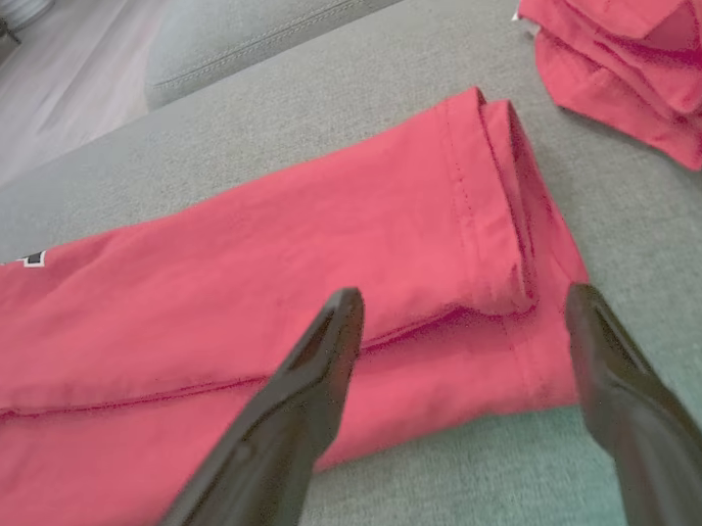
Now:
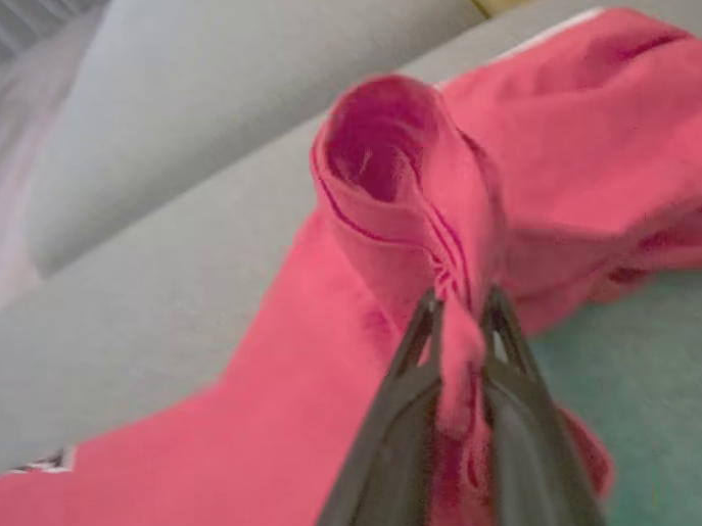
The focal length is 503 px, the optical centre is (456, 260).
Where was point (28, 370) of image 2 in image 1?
[150, 166]
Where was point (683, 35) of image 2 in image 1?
out of view
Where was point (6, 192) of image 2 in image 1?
[117, 61]
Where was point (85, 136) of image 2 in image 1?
out of view
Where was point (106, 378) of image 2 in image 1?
[228, 176]
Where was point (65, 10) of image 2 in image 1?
out of view
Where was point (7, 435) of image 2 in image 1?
[126, 215]
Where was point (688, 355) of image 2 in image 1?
out of view
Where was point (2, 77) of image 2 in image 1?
out of view
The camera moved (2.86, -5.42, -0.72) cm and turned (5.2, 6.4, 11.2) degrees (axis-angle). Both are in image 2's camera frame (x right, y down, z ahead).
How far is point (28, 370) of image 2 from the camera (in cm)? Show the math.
Same point in image 1: (150, 166)
Lens distortion: too large to triangulate
Estimated depth ≈ 28.3 cm
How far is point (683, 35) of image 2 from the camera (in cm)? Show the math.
Same point in image 1: out of view, so can't triangulate
Estimated depth ≈ 21.9 cm
